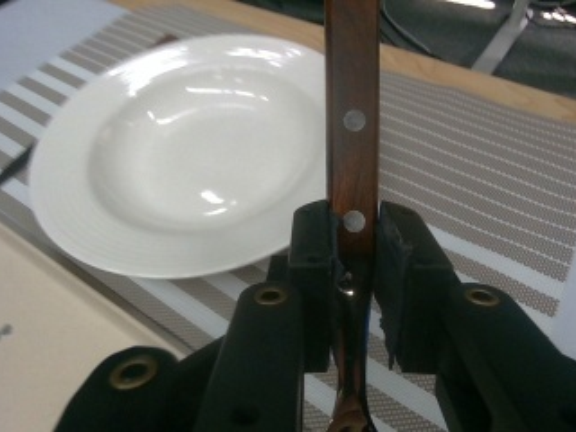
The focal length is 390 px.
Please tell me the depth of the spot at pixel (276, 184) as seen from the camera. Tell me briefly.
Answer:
That's 25cm.
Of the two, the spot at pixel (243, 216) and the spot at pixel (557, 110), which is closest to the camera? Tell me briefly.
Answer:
The spot at pixel (243, 216) is the nearer one.
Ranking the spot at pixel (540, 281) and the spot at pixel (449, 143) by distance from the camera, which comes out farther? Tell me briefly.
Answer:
The spot at pixel (449, 143) is the more distant one.
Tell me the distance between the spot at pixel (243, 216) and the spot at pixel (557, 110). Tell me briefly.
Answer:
Just about 27cm.
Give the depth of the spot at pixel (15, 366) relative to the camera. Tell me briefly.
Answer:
Its depth is about 21cm.
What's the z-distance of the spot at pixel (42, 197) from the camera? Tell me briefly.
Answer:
Estimated at 23cm.
